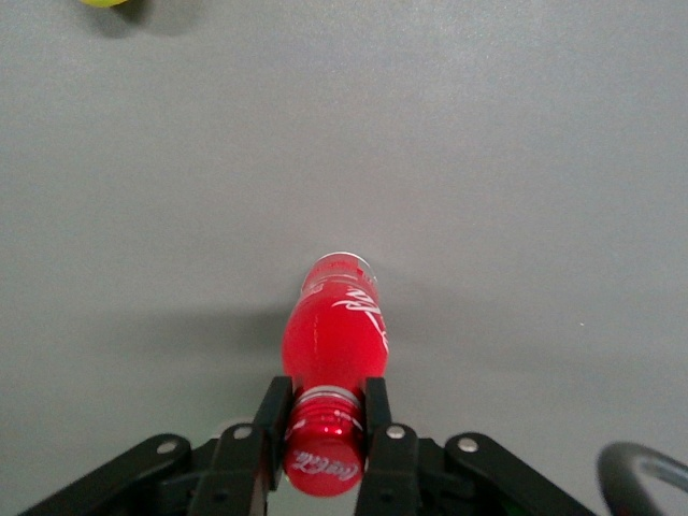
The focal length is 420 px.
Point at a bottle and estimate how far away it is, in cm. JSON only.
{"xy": [335, 348], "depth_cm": 15.5}
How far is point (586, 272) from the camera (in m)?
0.312
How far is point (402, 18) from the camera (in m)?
0.268
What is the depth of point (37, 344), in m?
0.308
